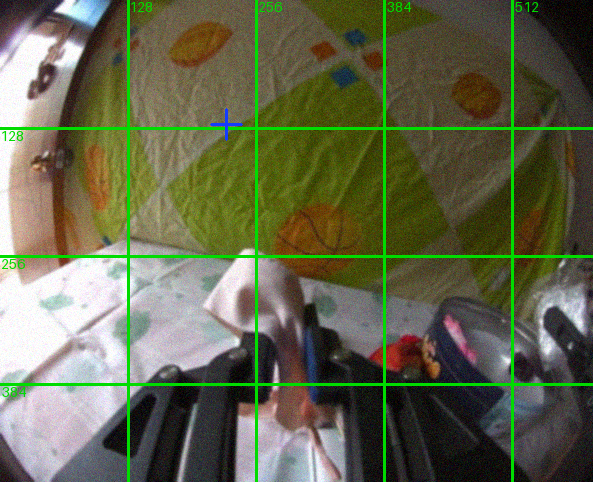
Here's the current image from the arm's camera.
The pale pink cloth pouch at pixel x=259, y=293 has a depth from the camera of 0.10 metres.
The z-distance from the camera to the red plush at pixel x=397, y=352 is 0.22 metres.
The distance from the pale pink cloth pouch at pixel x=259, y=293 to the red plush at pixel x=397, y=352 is 0.20 metres.
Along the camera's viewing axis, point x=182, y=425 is 0.05 metres out.
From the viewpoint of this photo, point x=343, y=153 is 0.33 metres away.
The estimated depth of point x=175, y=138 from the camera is 0.35 metres.
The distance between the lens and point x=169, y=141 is 0.35 metres.
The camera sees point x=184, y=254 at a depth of 0.44 metres.
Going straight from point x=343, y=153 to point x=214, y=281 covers 0.30 metres.
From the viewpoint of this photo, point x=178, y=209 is 0.40 metres away.
